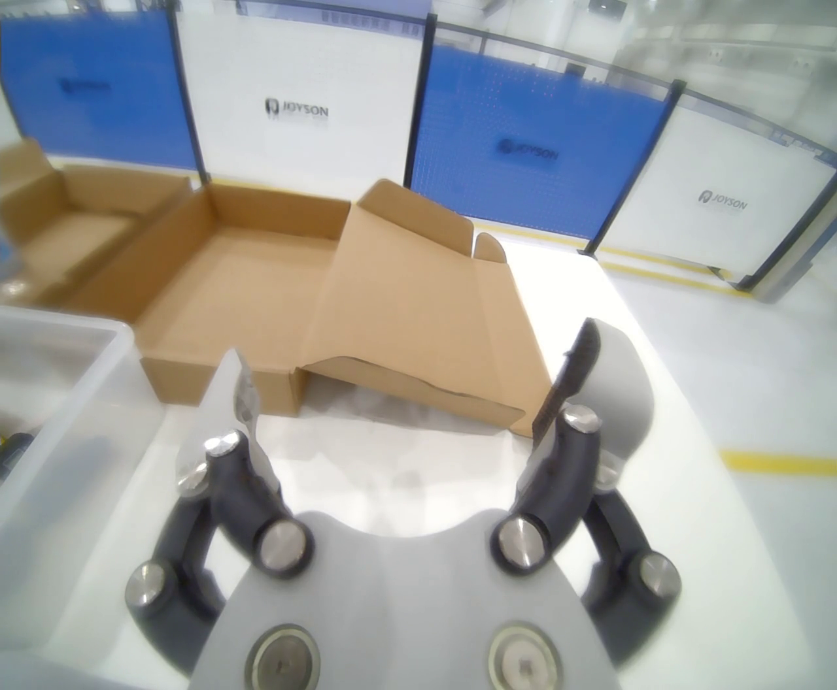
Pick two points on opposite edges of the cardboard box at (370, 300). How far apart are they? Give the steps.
Actual span ≈ 49.2 cm
Edge pixels: (94, 277), (525, 313)
Span in the image = √((525 − 94)² + (313 − 277)²) = 433 px
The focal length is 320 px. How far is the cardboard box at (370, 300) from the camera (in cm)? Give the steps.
Distance from the camera = focal length × actual span / span in the image = 320 × 49.2 / 433 = 36.4 cm
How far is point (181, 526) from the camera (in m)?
0.072
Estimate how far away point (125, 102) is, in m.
1.960
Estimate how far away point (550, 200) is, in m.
2.270
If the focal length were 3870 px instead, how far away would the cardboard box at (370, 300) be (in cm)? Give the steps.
Distance from the camera = focal length × actual span / span in the image = 3870 × 49.2 / 433 = 439.7 cm
